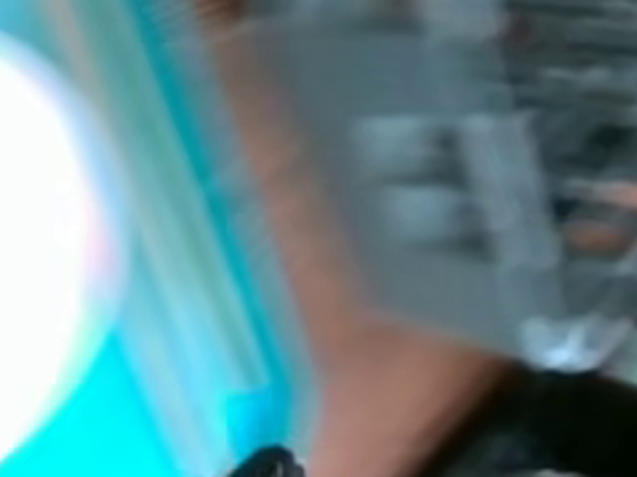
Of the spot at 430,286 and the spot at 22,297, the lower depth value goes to the spot at 22,297.
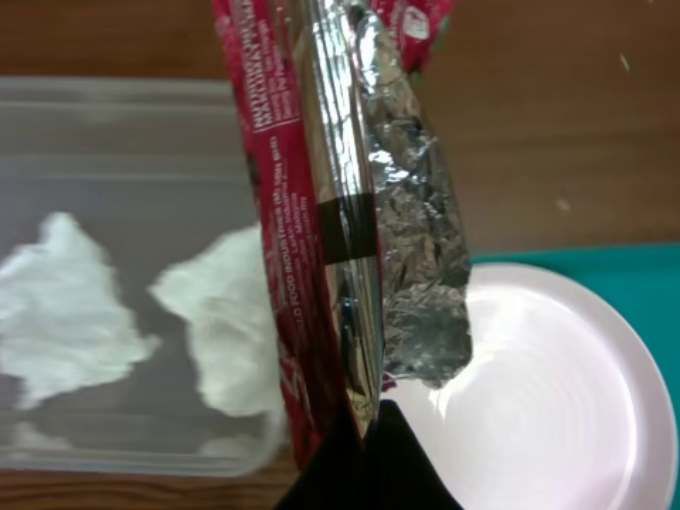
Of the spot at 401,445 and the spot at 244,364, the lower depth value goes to the spot at 401,445.
